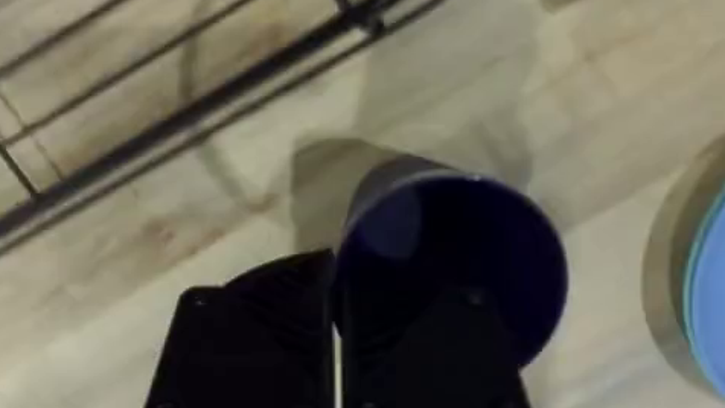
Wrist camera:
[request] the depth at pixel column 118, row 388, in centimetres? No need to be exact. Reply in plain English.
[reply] In this image, the depth of pixel column 118, row 388 is roughly 29 centimetres.
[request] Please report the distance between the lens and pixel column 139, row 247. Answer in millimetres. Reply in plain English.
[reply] Pixel column 139, row 247 has a depth from the camera of 275 millimetres.
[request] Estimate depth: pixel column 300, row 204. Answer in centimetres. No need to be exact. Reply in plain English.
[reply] Along the camera's viewing axis, pixel column 300, row 204 is 27 centimetres out.
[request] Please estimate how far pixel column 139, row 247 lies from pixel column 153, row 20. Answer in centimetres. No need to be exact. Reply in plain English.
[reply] The 3D distance between pixel column 139, row 247 and pixel column 153, row 20 comes to 11 centimetres.
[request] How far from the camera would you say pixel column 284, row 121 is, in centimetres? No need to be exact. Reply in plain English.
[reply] Pixel column 284, row 121 sits 26 centimetres from the camera.
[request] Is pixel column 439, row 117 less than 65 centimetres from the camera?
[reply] Yes
